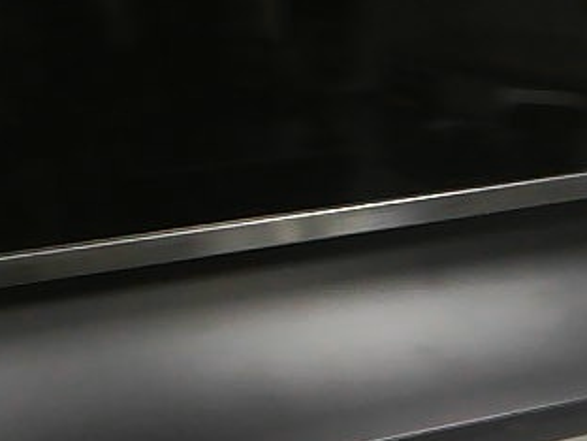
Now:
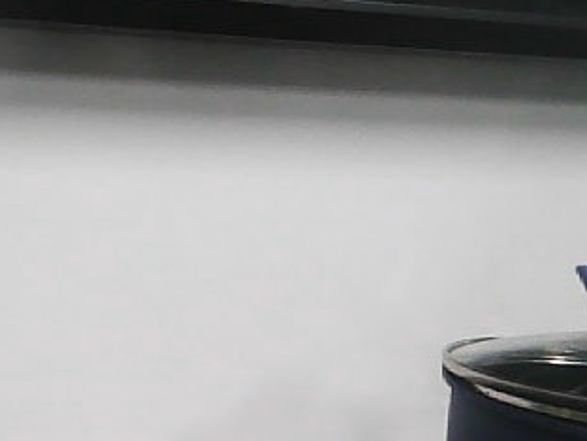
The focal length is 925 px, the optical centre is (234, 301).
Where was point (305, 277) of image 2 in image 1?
out of view
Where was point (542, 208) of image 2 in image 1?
out of view
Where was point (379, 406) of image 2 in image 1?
out of view
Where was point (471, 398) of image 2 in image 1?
out of view
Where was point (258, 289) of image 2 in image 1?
out of view
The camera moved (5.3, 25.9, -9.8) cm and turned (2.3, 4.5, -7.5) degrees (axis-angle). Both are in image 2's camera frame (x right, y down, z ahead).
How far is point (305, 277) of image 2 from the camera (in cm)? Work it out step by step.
Same point in image 1: out of view, so can't triangulate
Estimated depth ≈ 65.4 cm
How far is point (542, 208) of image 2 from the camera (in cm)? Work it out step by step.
Same point in image 1: out of view, so can't triangulate
Estimated depth ≈ 70.2 cm
